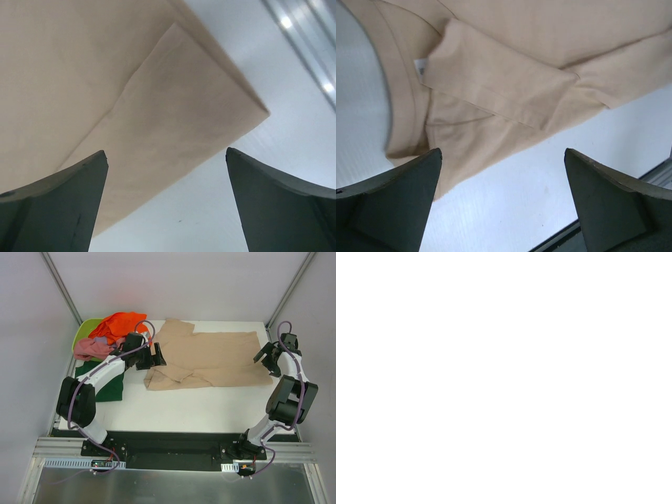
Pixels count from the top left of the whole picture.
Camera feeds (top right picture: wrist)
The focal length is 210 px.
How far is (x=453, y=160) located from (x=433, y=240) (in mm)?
112

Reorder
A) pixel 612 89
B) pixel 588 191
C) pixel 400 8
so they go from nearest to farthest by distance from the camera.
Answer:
pixel 588 191 < pixel 400 8 < pixel 612 89

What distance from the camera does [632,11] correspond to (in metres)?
0.36

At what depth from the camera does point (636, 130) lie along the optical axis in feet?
1.59

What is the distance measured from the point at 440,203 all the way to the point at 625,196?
0.23 meters

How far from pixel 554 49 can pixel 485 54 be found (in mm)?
108

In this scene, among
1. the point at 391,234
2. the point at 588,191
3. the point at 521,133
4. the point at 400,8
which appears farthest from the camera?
the point at 521,133

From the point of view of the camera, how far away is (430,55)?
0.675 feet

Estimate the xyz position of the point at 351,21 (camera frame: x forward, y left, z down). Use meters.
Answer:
(0.175, 0.128, -0.088)

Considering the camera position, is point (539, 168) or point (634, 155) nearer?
point (539, 168)

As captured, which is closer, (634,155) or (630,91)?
(630,91)

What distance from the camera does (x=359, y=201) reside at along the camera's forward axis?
66 millimetres

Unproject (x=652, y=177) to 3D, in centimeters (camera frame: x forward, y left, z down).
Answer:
(61.2, -43.5, 15.0)

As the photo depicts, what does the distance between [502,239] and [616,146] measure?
1.002 ft

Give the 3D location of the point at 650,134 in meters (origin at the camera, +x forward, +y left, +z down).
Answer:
(0.530, -0.372, 0.020)

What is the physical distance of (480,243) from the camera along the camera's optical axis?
0.31 m

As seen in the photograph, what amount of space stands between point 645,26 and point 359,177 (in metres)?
0.50

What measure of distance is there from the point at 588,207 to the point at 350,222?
0.10 meters

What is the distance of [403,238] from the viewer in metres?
0.10

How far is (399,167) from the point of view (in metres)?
0.11

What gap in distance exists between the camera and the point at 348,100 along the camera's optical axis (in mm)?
183

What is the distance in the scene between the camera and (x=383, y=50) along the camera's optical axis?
0.615 feet
